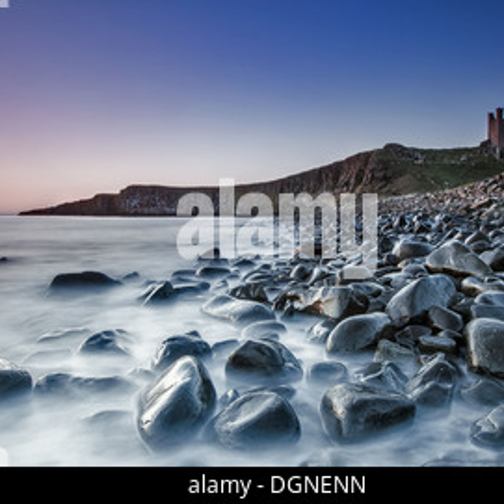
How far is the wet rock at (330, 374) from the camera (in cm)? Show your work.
Edges: (306, 374), (348, 374)
Actual size ~ 19.5 cm
Size in the image = 348 - 306 = 42 px
Focal length ~ 390 px
Depth = focal length * actual size / size in the image = 390 * 19.5 / 42 = 181.1 cm
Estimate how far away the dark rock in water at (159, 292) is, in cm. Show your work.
Edges: (140, 299), (175, 290)
Actual size ~ 33.8 cm
Size in the image = sqrt((175 - 140)**2 + (299 - 290)**2) = 36 px
Depth = focal length * actual size / size in the image = 390 * 33.8 / 36 = 366.2 cm
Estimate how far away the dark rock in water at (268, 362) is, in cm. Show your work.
Edges: (224, 367), (301, 367)
Actual size ~ 36.2 cm
Size in the image = 301 - 224 = 77 px
Depth = focal length * actual size / size in the image = 390 * 36.2 / 77 = 183.4 cm
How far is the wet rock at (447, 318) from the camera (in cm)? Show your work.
Edges: (427, 315), (463, 323)
Actual size ~ 19.7 cm
Size in the image = sqrt((463 - 427)**2 + (323 - 315)**2) = 37 px
Depth = focal length * actual size / size in the image = 390 * 19.7 / 37 = 207.6 cm
